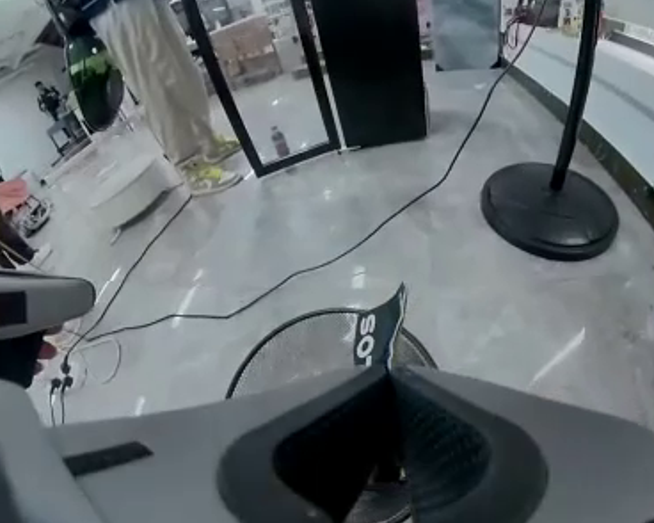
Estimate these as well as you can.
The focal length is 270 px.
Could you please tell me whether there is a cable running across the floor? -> Yes, a dark cable runs across the floor.
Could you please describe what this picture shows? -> A gripper is held above a round mesh container with a dark piece of material bearing white letters between its jaws, in a room with a shiny grey floor, cables, a black stand base and a person standing in the background.
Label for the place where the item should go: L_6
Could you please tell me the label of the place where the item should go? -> The item should go to the place labelled L_6.
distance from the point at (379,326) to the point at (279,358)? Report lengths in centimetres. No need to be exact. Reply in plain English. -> Somewhere around 24 cm.
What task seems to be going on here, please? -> The gripper seems to be dropping a dark, lettered piece of packaging or similar material into a round mesh bin.
